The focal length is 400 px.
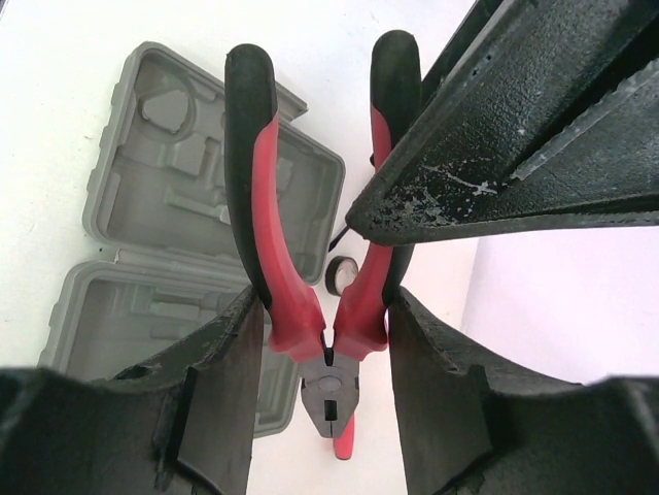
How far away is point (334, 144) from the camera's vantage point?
1.300 feet

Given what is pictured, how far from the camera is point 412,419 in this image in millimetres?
102

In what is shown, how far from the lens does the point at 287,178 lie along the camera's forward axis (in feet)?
1.067

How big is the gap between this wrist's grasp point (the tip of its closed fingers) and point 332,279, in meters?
0.256

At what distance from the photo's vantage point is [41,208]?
21.6 centimetres

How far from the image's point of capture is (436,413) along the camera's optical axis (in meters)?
0.080

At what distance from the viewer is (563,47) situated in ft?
0.213

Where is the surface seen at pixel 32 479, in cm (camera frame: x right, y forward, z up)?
(-2.6, 3.4, -2.0)

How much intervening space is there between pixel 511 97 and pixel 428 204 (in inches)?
1.07

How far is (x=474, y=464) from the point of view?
0.065 metres

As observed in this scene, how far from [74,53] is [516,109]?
0.243m

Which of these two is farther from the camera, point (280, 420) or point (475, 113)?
point (280, 420)

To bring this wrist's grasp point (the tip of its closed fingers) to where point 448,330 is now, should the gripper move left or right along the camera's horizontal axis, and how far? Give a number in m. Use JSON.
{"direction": "right", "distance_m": 0.031}

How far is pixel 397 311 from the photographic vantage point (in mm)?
122

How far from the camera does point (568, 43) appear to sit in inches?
2.53

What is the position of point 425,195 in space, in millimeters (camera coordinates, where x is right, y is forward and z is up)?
(20, 89, 11)

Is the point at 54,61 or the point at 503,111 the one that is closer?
the point at 503,111

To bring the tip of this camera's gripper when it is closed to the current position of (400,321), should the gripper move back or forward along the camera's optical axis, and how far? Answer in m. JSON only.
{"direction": "back", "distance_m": 0.032}

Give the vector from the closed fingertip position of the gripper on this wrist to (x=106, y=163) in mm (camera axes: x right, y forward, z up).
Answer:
(-120, 66, 62)

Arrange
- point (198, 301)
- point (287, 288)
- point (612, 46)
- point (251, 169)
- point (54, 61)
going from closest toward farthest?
1. point (612, 46)
2. point (251, 169)
3. point (287, 288)
4. point (54, 61)
5. point (198, 301)

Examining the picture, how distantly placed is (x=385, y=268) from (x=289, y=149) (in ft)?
0.789

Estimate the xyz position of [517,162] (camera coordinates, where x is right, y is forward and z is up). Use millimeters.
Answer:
(37, 80, 17)

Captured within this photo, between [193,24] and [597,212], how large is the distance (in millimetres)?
280

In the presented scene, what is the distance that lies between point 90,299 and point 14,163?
0.082 m

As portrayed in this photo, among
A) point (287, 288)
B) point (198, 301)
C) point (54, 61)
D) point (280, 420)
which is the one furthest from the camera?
point (280, 420)

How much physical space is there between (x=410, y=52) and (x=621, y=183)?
55 millimetres

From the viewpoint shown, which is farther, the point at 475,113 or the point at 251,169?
the point at 251,169
